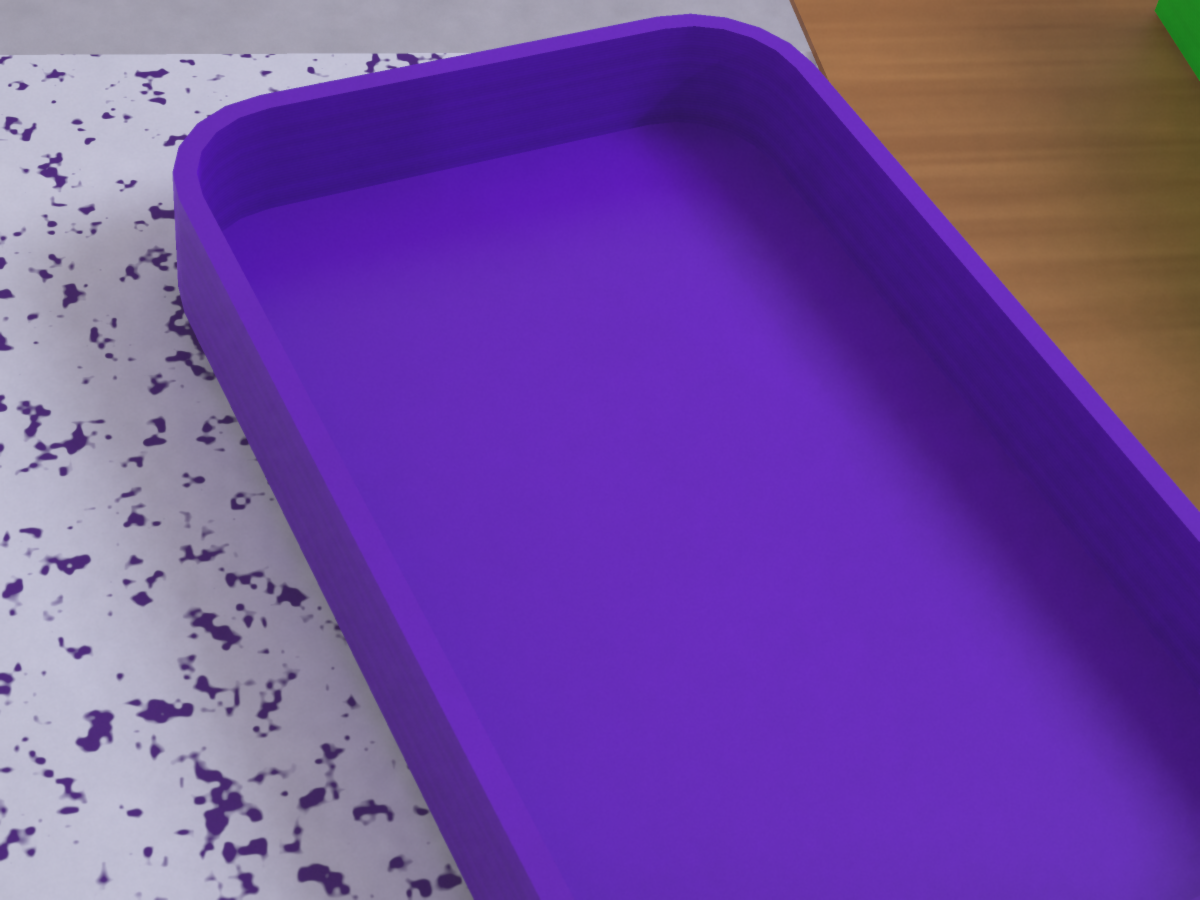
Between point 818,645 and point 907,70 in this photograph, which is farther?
point 907,70

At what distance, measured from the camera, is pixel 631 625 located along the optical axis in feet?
1.014

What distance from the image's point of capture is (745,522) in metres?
0.327

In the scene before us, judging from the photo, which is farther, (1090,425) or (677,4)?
(677,4)

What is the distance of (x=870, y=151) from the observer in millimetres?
360

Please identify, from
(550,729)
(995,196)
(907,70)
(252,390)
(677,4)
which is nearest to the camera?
(550,729)

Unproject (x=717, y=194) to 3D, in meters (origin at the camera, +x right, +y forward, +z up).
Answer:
(0.023, 0.383, 0.050)

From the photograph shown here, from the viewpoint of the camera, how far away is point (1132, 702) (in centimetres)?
31.1

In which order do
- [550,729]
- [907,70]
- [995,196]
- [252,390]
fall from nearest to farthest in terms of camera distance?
[550,729] < [252,390] < [995,196] < [907,70]

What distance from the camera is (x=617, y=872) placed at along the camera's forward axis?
0.279 metres

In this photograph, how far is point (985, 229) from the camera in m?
0.390

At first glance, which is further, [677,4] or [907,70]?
[677,4]

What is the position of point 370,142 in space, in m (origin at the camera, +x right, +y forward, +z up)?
(-0.043, 0.364, 0.057)

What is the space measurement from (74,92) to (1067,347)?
0.656 ft

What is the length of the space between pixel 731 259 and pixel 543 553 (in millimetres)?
83

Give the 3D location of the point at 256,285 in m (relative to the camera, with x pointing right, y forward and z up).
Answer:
(-0.061, 0.350, 0.029)

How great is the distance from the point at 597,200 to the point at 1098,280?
10.0cm

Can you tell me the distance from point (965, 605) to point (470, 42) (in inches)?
46.27

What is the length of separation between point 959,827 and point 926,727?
0.059 feet

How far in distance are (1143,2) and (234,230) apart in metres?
0.223

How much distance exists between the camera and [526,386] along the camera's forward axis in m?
0.342

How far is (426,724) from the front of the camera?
0.903ft

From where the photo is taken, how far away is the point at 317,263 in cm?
35.6
